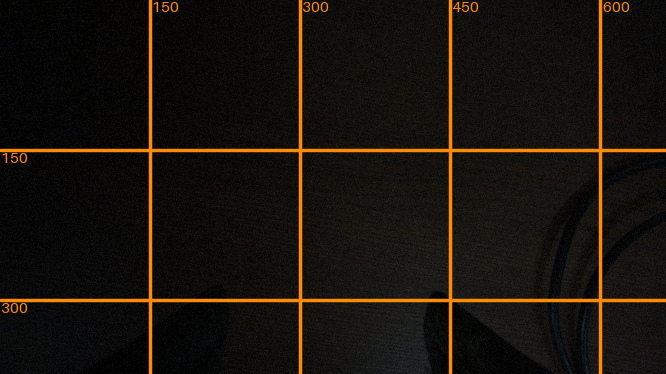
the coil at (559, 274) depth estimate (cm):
20.4
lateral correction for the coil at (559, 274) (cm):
13.8 right
